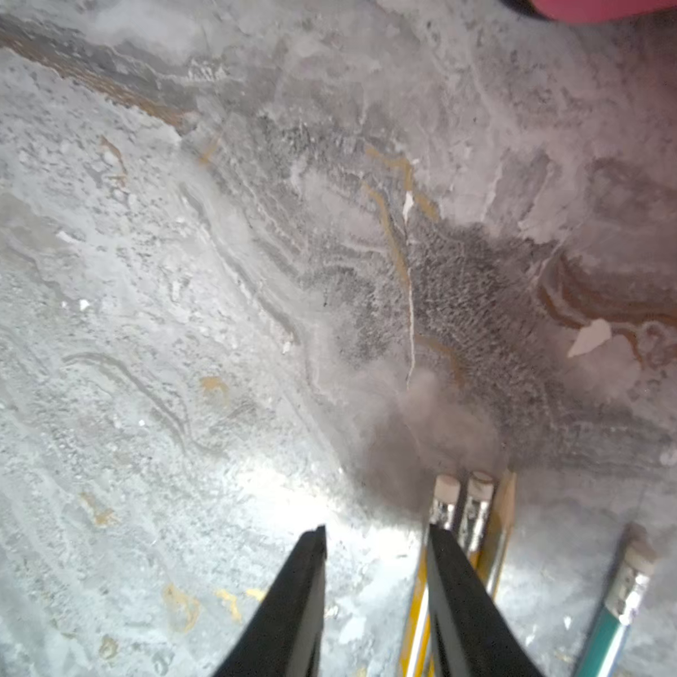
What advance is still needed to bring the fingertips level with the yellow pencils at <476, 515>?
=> 1.7 cm
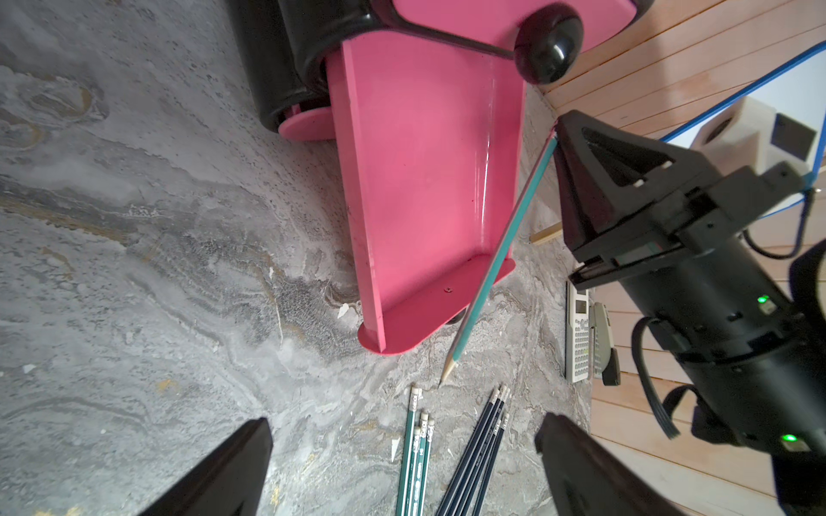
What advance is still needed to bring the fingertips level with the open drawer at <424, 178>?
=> 16.0 cm
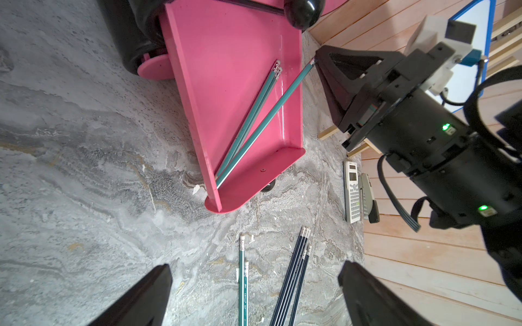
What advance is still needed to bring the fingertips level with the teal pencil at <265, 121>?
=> 14.3 cm
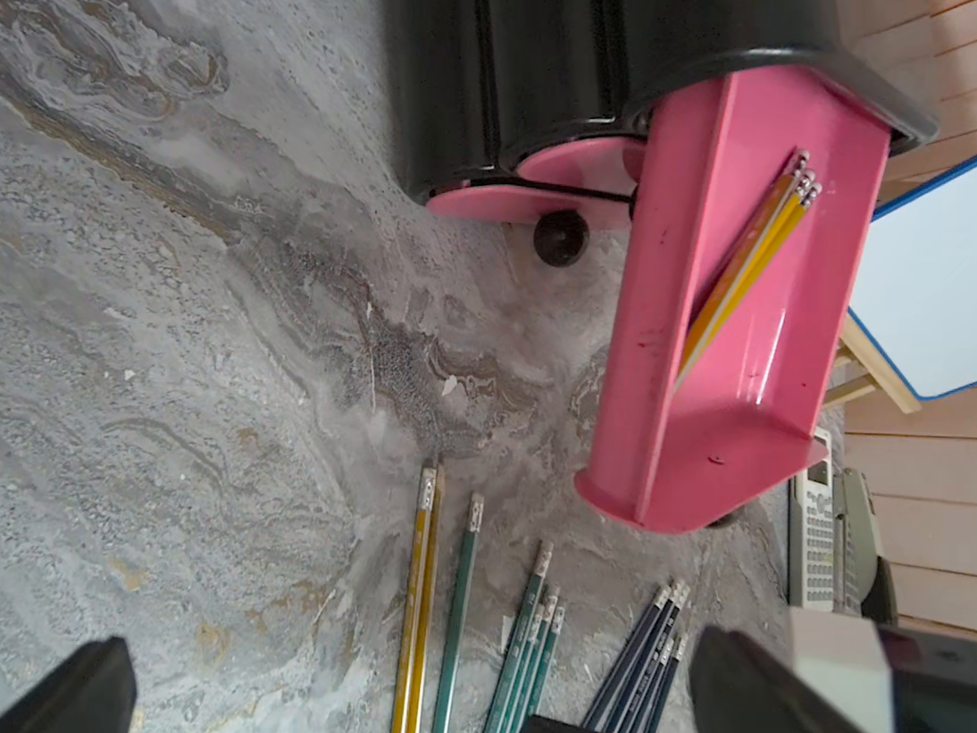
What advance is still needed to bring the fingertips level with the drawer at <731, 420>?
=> 19.2 cm
